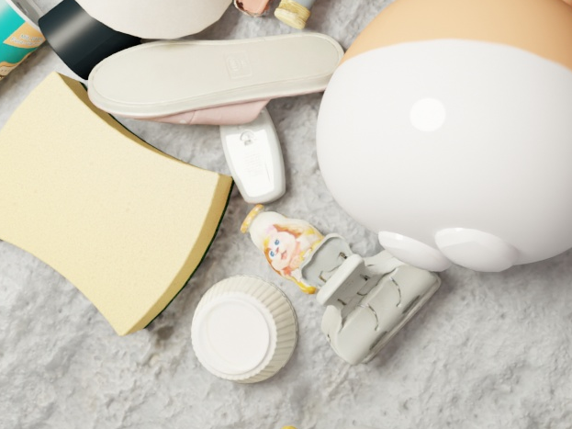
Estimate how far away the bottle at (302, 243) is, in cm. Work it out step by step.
Opposite edges: (248, 213), (334, 271)
Actual size ≈ 10.7 cm
Apparent size = √((334 − 248)² + (271 − 213)²) = 104 px
Focal length ≈ 840 px
Distance = focal length × actual size ÷ apparent size = 840 × 10.7 ÷ 104 = 86.4 cm
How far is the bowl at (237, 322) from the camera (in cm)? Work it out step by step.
Opposite edges: (243, 275), (243, 383)
Actual size ≈ 11.2 cm
Apparent size = 383 − 275 = 108 px
Distance = focal length × actual size ÷ apparent size = 840 × 11.2 ÷ 108 = 87.1 cm
